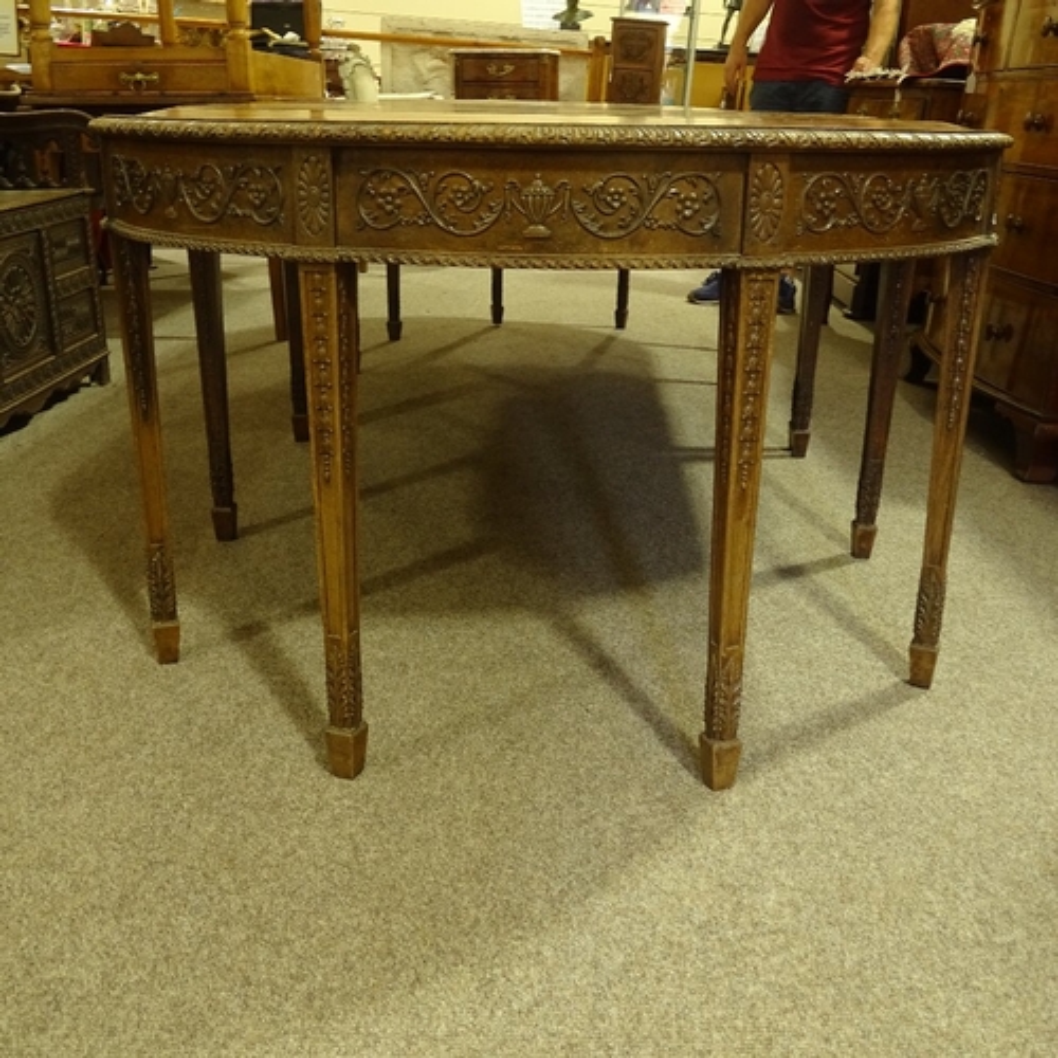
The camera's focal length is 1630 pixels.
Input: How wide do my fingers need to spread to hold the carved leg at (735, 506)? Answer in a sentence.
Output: The true width of the carved leg at (735, 506) is 0.05 m.
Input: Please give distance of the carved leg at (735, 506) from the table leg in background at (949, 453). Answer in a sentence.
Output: The 3D distance between the carved leg at (735, 506) and the table leg in background at (949, 453) comes to 0.41 m.
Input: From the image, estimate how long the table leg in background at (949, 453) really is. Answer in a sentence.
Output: The longest measurement of the table leg in background at (949, 453) is around 0.60 m.
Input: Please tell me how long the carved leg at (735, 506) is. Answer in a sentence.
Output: The estimate for the length of the carved leg at (735, 506) is 0.64 m.
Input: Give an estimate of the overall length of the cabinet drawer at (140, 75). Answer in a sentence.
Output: Measured along its longest side, the cabinet drawer at (140, 75) is about 0.47 m.
